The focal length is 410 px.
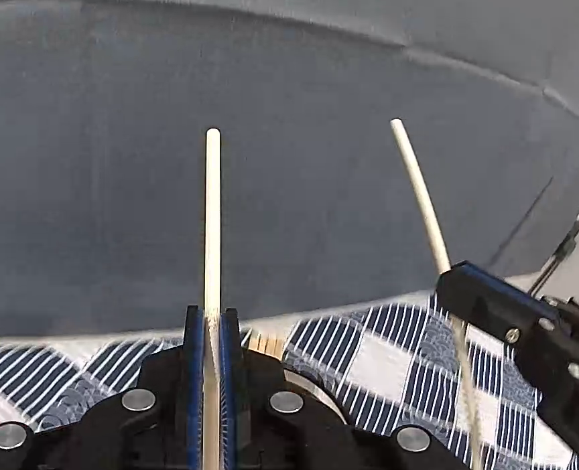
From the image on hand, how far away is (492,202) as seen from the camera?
46.2cm

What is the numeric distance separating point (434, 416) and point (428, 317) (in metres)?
0.142

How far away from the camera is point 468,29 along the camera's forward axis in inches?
10.65

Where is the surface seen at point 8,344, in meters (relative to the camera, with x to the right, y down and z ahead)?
(-0.263, 0.110, 0.319)

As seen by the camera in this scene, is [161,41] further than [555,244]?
No

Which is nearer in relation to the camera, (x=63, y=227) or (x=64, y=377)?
(x=63, y=227)

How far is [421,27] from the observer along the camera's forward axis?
0.256m

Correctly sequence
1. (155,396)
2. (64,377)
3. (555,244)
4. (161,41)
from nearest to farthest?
1. (155,396)
2. (161,41)
3. (64,377)
4. (555,244)

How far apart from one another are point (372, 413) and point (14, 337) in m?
0.370

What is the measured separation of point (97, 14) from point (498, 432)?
0.572 meters

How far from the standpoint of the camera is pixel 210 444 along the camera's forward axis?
0.115m

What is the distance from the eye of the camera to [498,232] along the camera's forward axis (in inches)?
20.72

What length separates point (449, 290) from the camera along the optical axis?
160mm

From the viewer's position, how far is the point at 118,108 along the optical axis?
0.215 metres

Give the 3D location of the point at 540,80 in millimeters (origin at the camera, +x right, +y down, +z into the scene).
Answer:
(266, -149, 345)

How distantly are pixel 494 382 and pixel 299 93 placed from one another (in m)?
0.463

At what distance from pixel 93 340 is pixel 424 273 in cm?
39.8

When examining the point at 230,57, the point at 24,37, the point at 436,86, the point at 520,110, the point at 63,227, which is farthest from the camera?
the point at 520,110

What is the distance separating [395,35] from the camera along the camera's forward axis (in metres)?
0.252

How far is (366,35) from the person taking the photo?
24.5 cm

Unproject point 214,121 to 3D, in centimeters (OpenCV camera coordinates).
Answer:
(-4.5, -7.1, 24.8)

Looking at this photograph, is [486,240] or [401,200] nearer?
[401,200]

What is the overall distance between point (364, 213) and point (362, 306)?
0.177 metres
